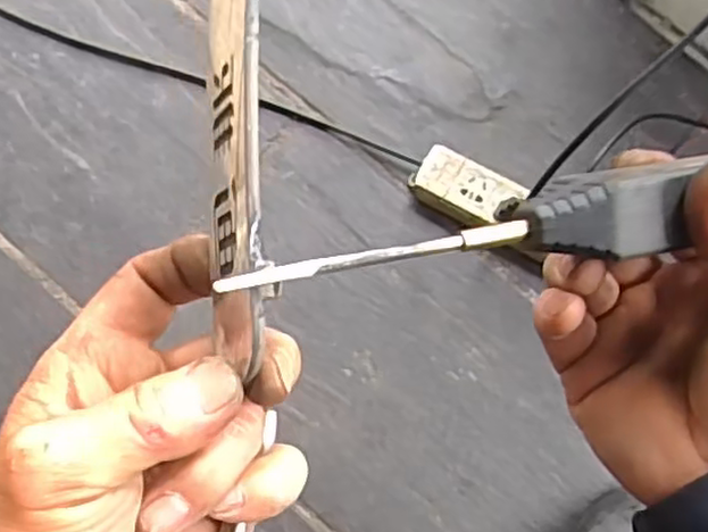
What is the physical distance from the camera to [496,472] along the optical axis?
72.0 centimetres

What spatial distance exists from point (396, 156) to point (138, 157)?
0.263 m

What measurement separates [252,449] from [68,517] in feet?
0.189

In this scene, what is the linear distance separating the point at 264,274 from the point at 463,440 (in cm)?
56.3

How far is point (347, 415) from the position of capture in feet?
2.491

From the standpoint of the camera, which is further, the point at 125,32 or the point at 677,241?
the point at 125,32

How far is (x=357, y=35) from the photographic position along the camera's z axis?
85.3 centimetres

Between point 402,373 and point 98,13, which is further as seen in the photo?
point 98,13

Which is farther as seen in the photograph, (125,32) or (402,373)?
(125,32)

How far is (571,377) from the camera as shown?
0.945ft

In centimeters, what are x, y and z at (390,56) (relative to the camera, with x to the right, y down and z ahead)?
(4.1, -21.6, 84.7)

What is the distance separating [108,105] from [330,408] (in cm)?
38.5

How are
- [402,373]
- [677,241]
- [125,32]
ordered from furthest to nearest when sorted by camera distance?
[125,32], [402,373], [677,241]

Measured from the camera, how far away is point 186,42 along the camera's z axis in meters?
0.877

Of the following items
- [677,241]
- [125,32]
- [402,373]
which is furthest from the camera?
[125,32]

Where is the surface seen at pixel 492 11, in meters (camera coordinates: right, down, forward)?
(0.152, -0.266, 0.859)

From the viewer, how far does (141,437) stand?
207 millimetres

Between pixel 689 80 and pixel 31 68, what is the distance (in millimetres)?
689

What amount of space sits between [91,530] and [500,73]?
723 millimetres

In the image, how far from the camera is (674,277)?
28.9 cm

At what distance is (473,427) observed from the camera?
73.1 cm

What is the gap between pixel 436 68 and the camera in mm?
847

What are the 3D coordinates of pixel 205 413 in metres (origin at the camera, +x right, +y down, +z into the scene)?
(-0.041, 0.042, 0.214)
